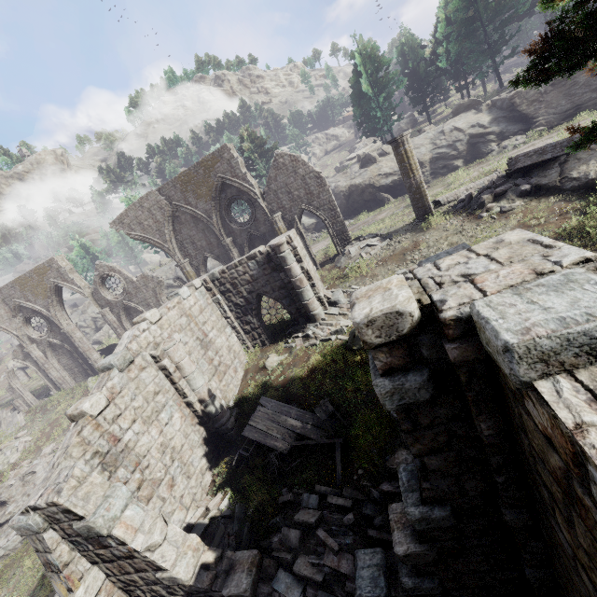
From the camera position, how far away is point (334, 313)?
13930 mm

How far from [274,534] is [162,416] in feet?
16.0

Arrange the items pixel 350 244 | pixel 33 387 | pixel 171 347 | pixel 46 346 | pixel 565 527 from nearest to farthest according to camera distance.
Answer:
pixel 565 527 → pixel 171 347 → pixel 350 244 → pixel 46 346 → pixel 33 387

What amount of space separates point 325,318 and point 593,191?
1188cm

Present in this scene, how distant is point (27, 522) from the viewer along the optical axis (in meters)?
6.04

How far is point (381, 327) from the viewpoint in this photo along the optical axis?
3.17m

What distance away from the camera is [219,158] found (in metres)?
18.5

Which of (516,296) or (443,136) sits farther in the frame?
(443,136)

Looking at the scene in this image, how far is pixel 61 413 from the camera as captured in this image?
22.1 metres

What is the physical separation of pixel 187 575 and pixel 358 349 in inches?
321

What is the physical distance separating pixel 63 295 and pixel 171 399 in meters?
83.1

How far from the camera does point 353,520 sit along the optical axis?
6844 millimetres

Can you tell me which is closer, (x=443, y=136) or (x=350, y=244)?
(x=350, y=244)

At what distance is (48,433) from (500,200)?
31.2 m

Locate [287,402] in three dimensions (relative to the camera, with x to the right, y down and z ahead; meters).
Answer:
(-0.42, 4.08, 11.70)

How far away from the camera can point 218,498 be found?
970 centimetres

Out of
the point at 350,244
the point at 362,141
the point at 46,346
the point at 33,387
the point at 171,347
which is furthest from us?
the point at 362,141

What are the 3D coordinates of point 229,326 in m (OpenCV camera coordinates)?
(-3.55, 1.40, 15.23)

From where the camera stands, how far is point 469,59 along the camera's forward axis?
2923cm

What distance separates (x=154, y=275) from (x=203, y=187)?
779 centimetres

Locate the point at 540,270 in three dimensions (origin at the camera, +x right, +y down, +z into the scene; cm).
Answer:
(209, -24, 257)

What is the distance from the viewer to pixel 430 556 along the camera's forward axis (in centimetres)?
477

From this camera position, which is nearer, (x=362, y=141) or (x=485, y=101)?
(x=485, y=101)
